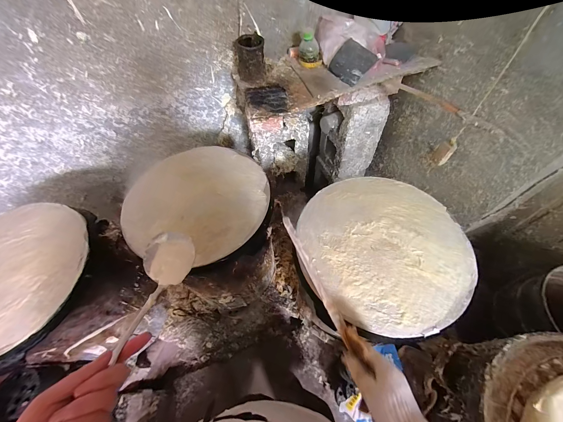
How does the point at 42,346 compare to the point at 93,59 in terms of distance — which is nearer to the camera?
the point at 42,346

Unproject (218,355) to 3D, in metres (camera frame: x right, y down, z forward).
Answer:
(-0.318, 0.730, 1.212)

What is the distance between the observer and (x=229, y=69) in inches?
33.81

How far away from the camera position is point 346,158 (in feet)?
3.49

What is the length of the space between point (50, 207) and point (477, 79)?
1243 mm

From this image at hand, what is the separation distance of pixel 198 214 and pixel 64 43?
0.60 metres

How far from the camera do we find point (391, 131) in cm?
111.4

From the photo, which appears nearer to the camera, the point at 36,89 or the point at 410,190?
the point at 410,190

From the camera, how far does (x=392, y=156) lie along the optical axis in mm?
1164

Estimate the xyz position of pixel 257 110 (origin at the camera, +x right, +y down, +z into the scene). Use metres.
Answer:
(-0.069, -0.295, 0.703)

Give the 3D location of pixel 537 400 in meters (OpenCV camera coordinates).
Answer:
(0.405, 0.300, 0.380)

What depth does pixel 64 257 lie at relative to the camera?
1.836ft

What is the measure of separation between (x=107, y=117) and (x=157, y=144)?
0.19m

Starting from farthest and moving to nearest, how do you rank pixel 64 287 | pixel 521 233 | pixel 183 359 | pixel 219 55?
1. pixel 183 359
2. pixel 521 233
3. pixel 219 55
4. pixel 64 287

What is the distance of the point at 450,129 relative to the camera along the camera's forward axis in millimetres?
831

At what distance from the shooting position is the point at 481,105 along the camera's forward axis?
2.330ft

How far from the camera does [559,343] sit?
1.511 feet

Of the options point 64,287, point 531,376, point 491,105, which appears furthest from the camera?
point 491,105

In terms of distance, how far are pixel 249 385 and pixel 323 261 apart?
969 mm

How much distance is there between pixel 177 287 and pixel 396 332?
31.95 inches

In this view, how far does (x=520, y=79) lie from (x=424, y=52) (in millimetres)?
320

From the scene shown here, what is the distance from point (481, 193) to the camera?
807 mm

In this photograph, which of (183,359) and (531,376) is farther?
(183,359)
